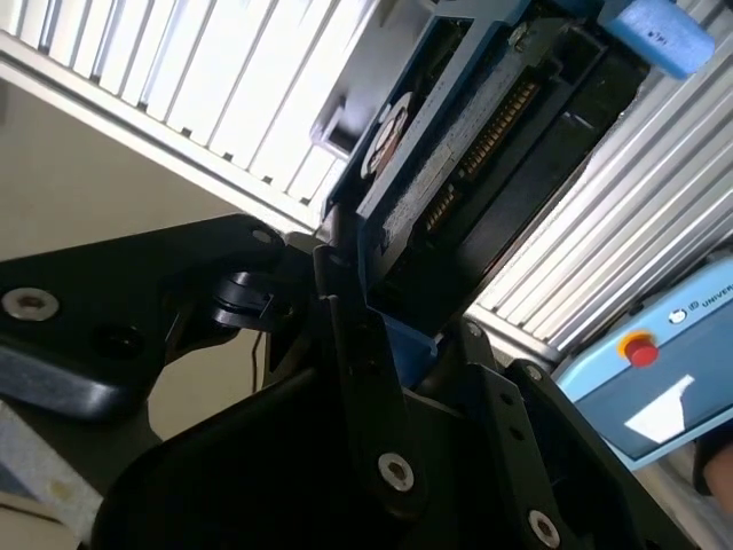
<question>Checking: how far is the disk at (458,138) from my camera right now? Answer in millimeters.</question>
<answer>119</answer>
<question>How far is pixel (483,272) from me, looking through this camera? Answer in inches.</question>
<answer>4.7</answer>
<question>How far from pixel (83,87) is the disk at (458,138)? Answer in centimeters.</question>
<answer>39.0</answer>
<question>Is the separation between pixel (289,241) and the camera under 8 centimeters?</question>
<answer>nope</answer>
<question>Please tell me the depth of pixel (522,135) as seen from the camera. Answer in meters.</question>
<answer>0.107</answer>
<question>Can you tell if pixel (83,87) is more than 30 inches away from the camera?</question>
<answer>nope</answer>
